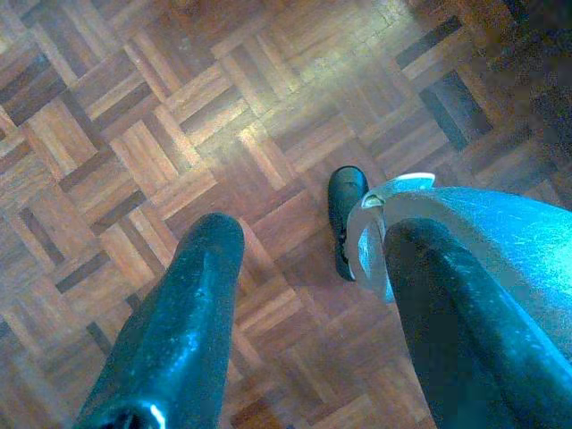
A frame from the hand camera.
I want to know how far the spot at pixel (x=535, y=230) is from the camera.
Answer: about 5.1 inches
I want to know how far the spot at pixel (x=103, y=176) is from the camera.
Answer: about 26.1 inches
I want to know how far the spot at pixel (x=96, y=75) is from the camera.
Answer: about 25.5 inches
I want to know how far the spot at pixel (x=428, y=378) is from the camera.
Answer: about 3.0 inches
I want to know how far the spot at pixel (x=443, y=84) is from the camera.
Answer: about 24.3 inches
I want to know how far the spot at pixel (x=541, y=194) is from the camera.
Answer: about 24.6 inches
